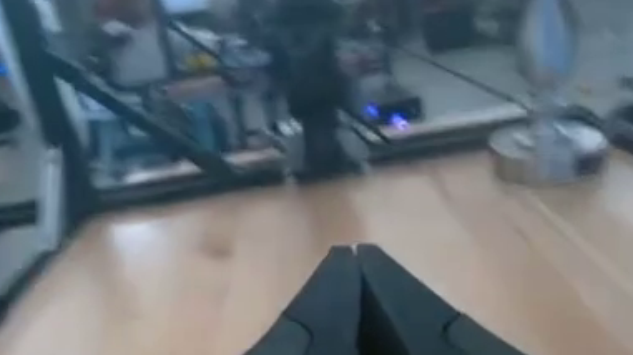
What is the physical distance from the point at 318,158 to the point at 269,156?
8.8 centimetres

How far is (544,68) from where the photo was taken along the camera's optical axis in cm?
60.6

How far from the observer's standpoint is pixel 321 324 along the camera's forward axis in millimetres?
73

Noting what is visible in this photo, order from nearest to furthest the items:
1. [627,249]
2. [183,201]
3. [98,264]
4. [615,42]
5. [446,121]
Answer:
[627,249] → [98,264] → [183,201] → [446,121] → [615,42]

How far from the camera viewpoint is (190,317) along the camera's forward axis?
18.44 inches

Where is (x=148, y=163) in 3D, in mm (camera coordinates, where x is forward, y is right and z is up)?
(864, -270, 23)

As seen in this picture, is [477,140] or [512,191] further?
[477,140]

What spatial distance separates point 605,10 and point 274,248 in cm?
461.5

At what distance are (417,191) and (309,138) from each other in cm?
17.6

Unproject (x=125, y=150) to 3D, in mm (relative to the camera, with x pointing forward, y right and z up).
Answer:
(832, -296, 42)

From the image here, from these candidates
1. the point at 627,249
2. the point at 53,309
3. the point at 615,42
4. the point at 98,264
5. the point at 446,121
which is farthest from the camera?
the point at 615,42

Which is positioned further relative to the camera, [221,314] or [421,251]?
[421,251]

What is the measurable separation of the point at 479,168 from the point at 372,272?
63.4cm

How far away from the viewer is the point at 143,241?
2.133 ft

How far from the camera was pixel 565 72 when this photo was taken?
0.605 m

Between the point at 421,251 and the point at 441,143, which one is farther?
the point at 441,143

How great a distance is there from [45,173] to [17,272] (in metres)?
0.158

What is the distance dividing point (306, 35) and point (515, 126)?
1.182 ft

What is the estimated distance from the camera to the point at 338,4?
614mm

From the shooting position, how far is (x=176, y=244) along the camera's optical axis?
628 mm

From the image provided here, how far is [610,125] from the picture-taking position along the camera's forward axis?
0.694 meters

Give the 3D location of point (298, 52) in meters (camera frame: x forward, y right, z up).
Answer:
(0.619, -0.021, 0.142)

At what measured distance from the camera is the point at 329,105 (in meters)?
0.738
